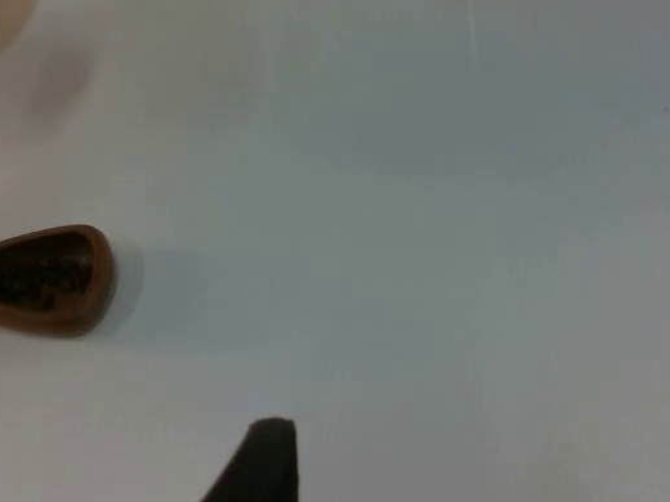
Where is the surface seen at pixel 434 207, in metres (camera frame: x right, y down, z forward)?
(0.067, -0.029, 0.525)

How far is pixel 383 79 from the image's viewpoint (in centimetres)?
61.7

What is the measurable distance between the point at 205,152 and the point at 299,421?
22.9 cm

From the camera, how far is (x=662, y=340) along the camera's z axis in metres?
0.454

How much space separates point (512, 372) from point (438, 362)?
0.041m

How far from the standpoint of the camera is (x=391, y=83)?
0.613 m

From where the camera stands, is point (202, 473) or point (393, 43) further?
point (393, 43)

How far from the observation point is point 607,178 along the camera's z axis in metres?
0.541

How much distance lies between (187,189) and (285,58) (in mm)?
161

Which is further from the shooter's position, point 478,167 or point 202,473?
point 478,167

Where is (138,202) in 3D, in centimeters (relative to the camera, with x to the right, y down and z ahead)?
(-13.3, -3.3, 53.2)

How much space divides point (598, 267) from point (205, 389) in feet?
0.822

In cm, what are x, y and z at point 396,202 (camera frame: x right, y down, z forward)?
(4.1, -3.3, 52.8)

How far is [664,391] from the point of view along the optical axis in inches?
16.99

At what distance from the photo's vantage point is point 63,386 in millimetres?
439

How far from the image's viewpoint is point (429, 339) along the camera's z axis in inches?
17.96

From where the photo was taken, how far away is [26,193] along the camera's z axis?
0.539m

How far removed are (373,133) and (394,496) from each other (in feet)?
0.910

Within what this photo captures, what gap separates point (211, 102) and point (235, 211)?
0.119 m

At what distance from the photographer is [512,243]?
503 mm
